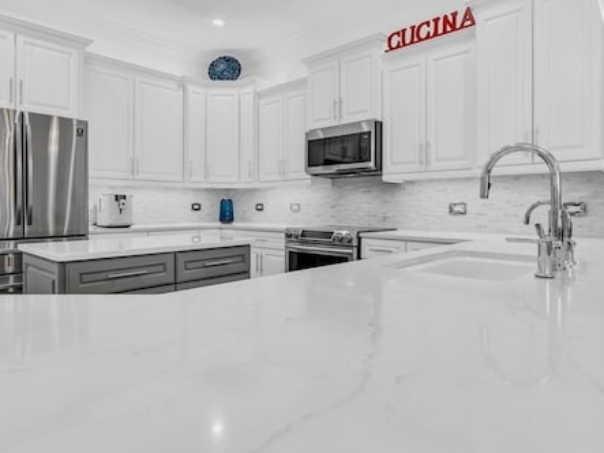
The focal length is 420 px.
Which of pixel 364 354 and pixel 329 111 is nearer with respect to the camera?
pixel 364 354

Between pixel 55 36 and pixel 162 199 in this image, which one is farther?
pixel 162 199

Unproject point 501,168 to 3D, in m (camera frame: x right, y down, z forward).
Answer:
(1.32, -0.39, 2.86)

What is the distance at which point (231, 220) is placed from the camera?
198 inches

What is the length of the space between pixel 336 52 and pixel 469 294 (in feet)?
10.9

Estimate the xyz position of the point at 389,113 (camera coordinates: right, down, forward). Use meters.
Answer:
(0.72, -0.94, 3.51)

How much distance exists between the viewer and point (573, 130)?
2590 mm

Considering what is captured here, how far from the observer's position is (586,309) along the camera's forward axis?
778 millimetres

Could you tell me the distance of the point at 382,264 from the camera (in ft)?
4.49

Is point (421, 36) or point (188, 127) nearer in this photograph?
point (421, 36)

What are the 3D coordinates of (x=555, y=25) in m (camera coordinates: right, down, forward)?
(1.56, -1.24, 2.63)

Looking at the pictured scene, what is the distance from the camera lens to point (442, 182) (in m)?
3.55

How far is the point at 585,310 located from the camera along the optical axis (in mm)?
767

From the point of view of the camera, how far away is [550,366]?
0.50 metres

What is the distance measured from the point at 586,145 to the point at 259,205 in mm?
3284

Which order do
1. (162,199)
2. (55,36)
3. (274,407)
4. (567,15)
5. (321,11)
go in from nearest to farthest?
(274,407)
(567,15)
(55,36)
(321,11)
(162,199)

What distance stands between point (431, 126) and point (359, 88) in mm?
756

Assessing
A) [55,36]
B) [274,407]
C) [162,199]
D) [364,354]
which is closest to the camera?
[274,407]

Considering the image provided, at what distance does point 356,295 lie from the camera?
0.86 meters

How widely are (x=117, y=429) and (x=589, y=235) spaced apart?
318cm

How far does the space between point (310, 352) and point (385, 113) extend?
3.28 meters

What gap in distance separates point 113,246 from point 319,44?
319 cm

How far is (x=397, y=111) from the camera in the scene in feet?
11.3
